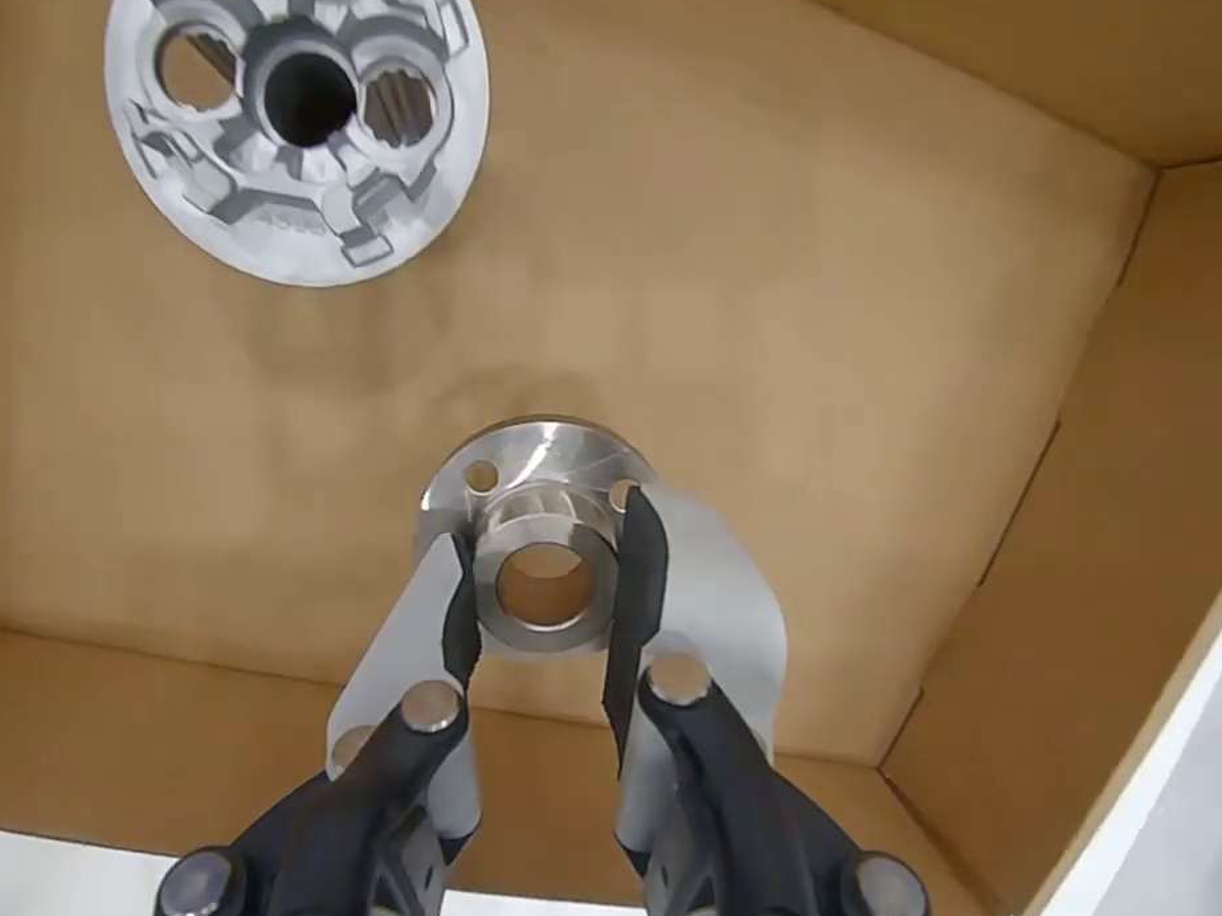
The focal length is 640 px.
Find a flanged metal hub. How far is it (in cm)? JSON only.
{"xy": [535, 465], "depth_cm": 13.3}
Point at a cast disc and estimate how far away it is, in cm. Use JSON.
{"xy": [299, 203], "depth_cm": 10.6}
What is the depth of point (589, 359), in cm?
18.1
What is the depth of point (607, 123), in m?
0.16
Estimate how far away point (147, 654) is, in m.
0.19
